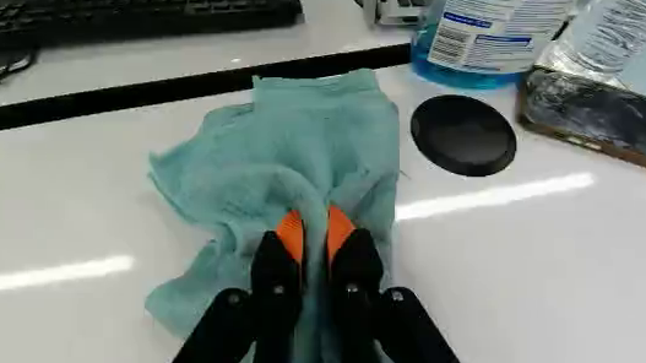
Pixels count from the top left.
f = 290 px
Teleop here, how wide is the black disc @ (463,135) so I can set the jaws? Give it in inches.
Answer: 4
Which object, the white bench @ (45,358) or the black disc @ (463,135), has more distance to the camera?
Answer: black disc
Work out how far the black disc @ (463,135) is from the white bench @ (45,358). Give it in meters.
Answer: 0.34
